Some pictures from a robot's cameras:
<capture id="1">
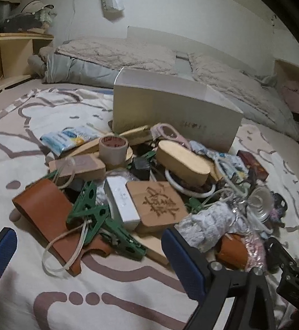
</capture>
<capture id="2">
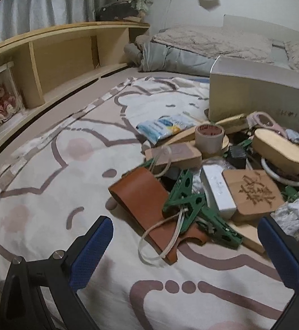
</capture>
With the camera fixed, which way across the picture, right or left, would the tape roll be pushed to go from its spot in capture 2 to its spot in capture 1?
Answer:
left
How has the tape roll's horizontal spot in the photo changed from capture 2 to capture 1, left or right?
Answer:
left
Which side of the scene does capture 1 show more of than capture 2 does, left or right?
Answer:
right
